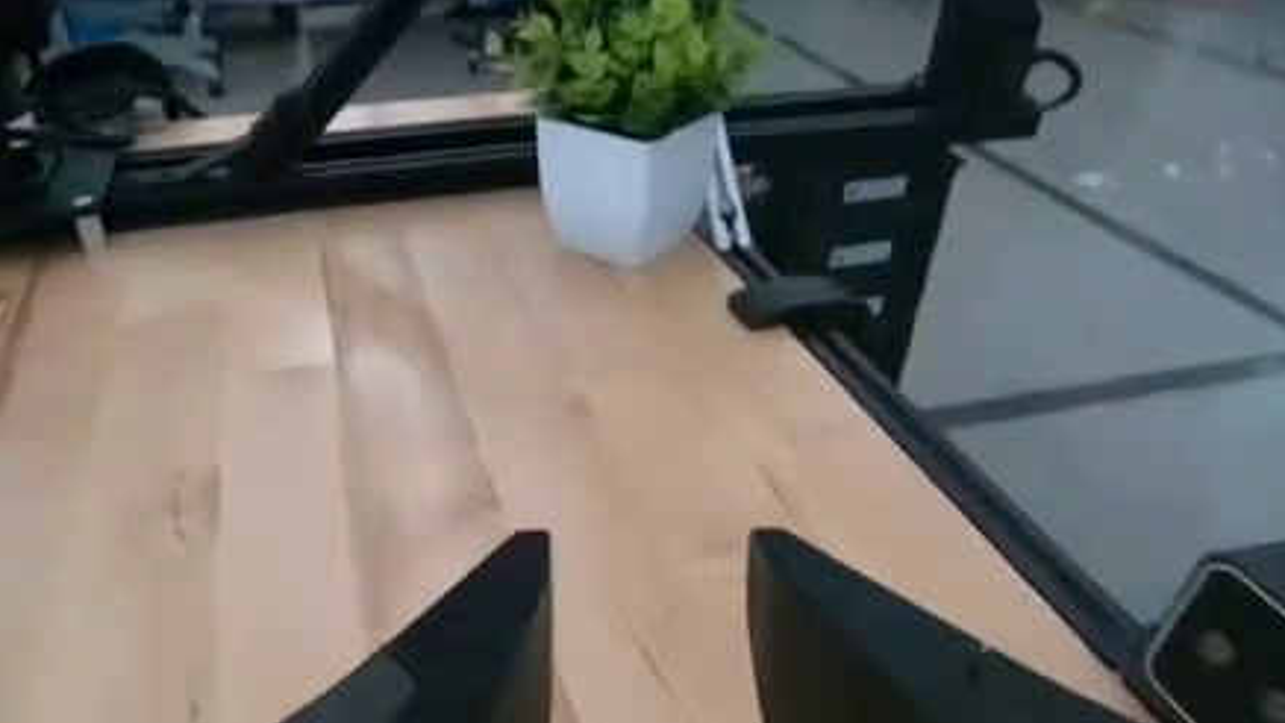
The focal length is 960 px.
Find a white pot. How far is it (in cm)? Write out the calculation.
Position in the image: (627, 180)
Endpoints: (542, 191), (707, 191)
Apparent size = 707 - 542 = 165 px
True size ~ 8.1 cm
Depth = focal length * true size / apparent size = 960 * 8.1 / 165 = 47.1 cm
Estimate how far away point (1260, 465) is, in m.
1.673
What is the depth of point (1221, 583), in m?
0.226
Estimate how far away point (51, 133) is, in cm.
50.6
